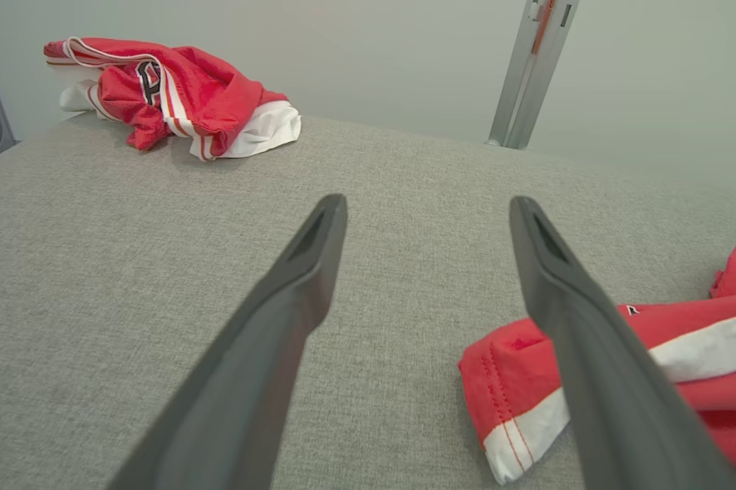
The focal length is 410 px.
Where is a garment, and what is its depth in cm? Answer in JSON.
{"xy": [173, 90], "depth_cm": 33.3}
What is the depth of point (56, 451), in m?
0.16
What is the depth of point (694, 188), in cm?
45.3
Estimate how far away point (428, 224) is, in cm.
30.4
